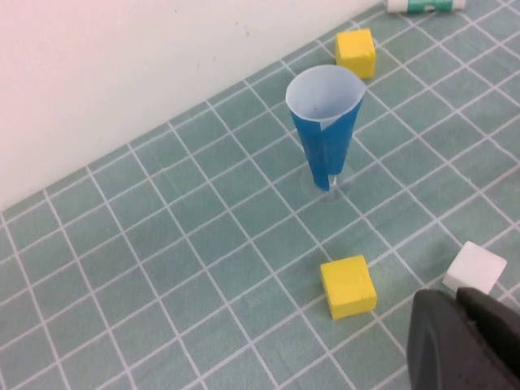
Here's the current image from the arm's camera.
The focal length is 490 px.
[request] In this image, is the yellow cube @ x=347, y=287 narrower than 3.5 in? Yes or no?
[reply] Yes
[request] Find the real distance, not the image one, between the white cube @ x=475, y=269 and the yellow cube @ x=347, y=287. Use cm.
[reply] Straight line: 10.3 cm.
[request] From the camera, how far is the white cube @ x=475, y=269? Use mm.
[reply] Looks like 396 mm.
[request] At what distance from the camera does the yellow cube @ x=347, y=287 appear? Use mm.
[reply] Maybe 395 mm.
